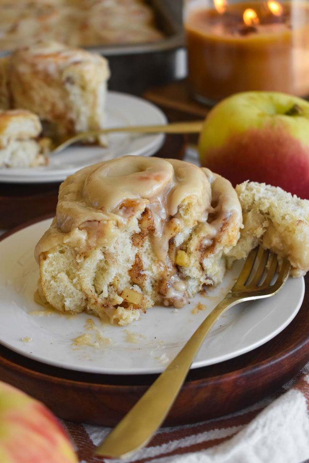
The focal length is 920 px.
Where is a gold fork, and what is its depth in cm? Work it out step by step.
Position in the image: (180, 365)
Edge pixels: (110, 455), (275, 255)
Size in the image = √((275 − 110)² + (455 − 255)²) = 259 px
Real size ≈ 10.9 cm
Depth = focal length × real size / size in the image = 920 × 10.9 / 259 = 38.7 cm
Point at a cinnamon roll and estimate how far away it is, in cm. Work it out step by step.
Position in the image: (137, 236)
Edge pixels: (40, 274), (236, 199)
Size in the image = √((236 − 40)² + (274 − 199)²) = 210 px
Real size ≈ 10.3 cm
Depth = focal length × real size / size in the image = 920 × 10.3 / 210 = 45.1 cm
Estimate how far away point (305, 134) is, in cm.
55.5
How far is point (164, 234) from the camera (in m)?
0.452
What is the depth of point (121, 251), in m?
0.450
